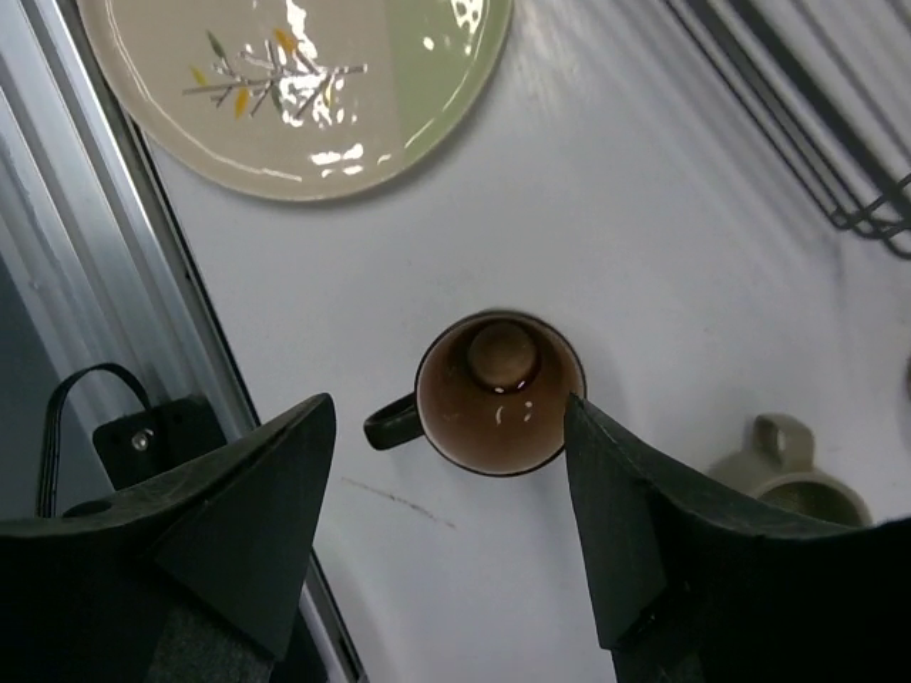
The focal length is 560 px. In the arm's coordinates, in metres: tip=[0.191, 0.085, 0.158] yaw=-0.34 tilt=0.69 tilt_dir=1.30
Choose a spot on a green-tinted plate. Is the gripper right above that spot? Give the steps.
Green-tinted plate: at (299, 100)
Where the gripper would land: (471, 336)
Error right in the image ~ -0.088 m
Error up in the image ~ 0.110 m
Image right, in the arm's axes = (cos(yaw), sin(yaw)) = (cos(-0.34), sin(-0.34)) = (0.943, -0.333)
Image up, in the arm's axes = (-sin(yaw), cos(yaw)) = (0.333, 0.943)
Move = error right * image right + error up * image up = -0.088 * (0.943, -0.333) + 0.110 * (0.333, 0.943) = (-0.046, 0.133) m
Target = tip + move = (0.191, 0.085) + (-0.046, 0.133) = (0.145, 0.218) m
Distance to move = sqrt((-0.046)**2 + 0.133**2) = 0.141 m
Lined up (within 0.02 m)? 0.141 >= 0.02, so no
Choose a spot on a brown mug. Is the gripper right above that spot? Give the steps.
Brown mug: at (494, 380)
Where the gripper would land: (471, 336)
Error right in the image ~ 0.010 m
Error up in the image ~ -0.031 m
Image right, in the arm's axes = (cos(yaw), sin(yaw)) = (cos(-0.34), sin(-0.34)) = (0.943, -0.333)
Image up, in the arm's axes = (-sin(yaw), cos(yaw)) = (0.333, 0.943)
Move = error right * image right + error up * image up = 0.010 * (0.943, -0.333) + (-0.031) * (0.333, 0.943) = (-0.001, -0.033) m
Target = tip + move = (0.191, 0.085) + (-0.001, -0.033) = (0.190, 0.052) m
Distance to move = sqrt((-0.001)**2 + (-0.033)**2) = 0.033 m
Lined up (within 0.02 m)? 0.033 >= 0.02, so no
